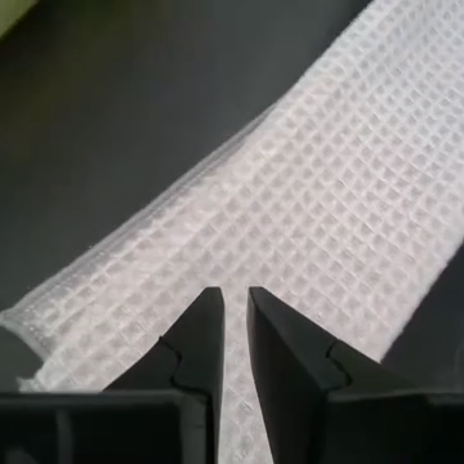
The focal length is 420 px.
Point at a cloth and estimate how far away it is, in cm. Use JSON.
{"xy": [325, 213], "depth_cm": 17.3}
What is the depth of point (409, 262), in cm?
17.3
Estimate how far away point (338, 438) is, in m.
0.05
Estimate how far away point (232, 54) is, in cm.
20.0
